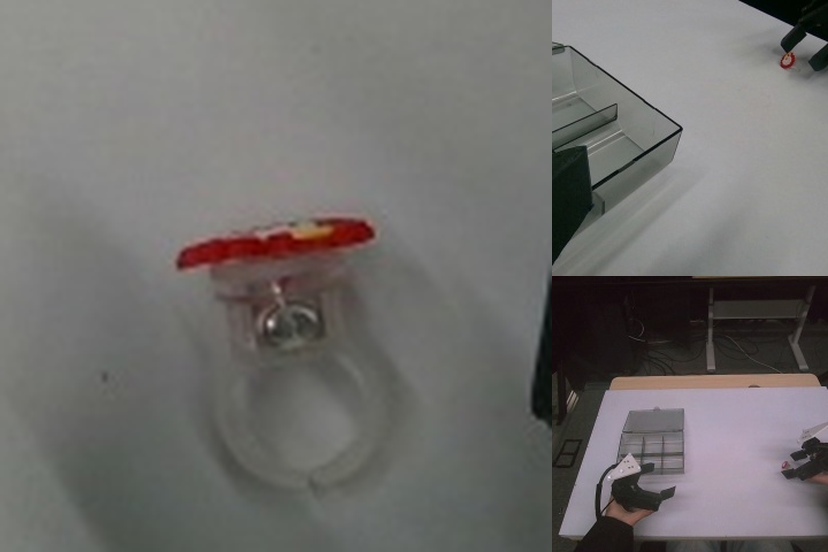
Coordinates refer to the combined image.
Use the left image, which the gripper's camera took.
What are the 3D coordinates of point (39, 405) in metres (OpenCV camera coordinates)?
(-0.032, 0.018, 0.120)

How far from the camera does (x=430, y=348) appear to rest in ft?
0.393

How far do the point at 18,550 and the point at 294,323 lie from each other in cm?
4.7

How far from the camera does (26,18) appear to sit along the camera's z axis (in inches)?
5.16

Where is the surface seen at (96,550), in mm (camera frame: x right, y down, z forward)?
(-23, 35, 116)

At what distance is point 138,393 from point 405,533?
38mm

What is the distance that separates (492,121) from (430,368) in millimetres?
35

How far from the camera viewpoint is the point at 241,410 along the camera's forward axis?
0.119m

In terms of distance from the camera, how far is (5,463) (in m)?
0.119

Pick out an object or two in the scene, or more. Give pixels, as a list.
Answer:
- ring (290, 348)

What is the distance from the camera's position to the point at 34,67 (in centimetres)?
12.9

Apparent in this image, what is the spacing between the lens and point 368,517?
116 millimetres

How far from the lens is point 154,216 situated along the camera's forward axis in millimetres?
124

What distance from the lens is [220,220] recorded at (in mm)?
124
